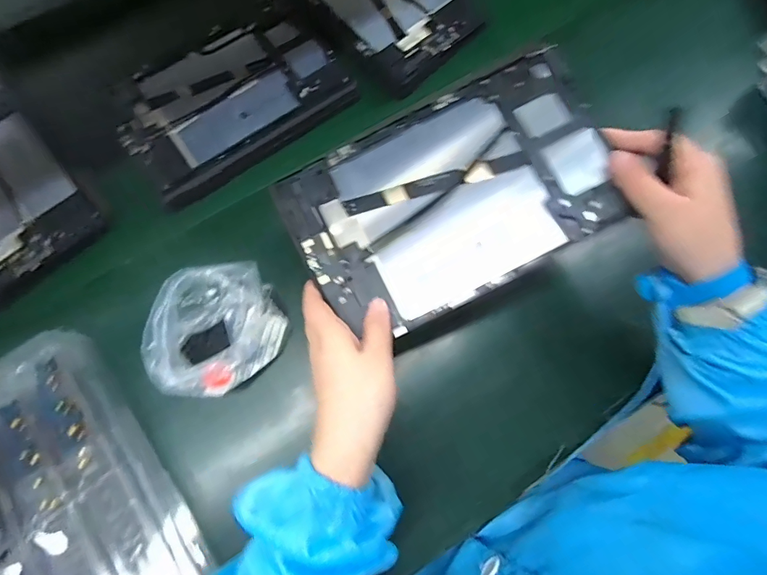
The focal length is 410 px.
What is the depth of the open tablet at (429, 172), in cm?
31.4
